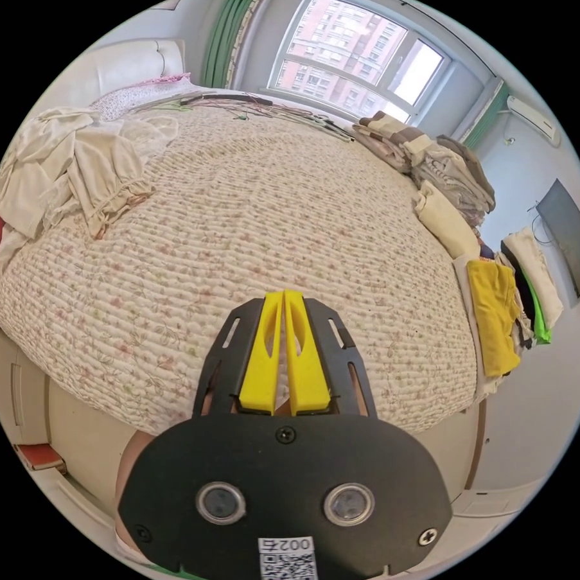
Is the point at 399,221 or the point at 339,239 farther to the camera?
the point at 399,221

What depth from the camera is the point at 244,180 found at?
29.2cm

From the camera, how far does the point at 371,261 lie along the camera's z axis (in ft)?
0.91

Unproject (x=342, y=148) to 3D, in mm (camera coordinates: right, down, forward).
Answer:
(212, -575, 586)

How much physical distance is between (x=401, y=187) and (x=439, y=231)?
278 millimetres

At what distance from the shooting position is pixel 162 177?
24.4 cm

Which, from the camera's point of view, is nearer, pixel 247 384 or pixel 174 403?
pixel 247 384

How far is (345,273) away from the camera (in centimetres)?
25.2

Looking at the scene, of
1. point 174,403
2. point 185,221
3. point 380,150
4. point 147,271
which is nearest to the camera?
point 174,403

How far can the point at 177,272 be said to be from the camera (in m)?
0.18

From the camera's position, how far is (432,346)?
9.43 inches

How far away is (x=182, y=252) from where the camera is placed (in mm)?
191

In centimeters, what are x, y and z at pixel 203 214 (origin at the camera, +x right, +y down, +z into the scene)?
(-12.3, -11.0, 22.9)

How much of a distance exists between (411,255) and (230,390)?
40.3 centimetres

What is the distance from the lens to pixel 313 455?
0.04m

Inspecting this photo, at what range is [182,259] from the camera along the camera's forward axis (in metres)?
0.19

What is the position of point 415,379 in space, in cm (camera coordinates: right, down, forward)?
(18.1, 12.6, 20.0)

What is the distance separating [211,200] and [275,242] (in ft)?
0.42

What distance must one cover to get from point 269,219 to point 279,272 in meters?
0.09

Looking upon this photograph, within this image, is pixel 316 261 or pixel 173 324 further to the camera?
pixel 316 261

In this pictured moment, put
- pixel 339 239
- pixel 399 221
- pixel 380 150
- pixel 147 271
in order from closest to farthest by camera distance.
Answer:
pixel 147 271, pixel 339 239, pixel 399 221, pixel 380 150

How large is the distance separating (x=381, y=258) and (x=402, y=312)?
0.10m

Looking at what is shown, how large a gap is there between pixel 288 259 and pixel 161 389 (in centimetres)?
20.5
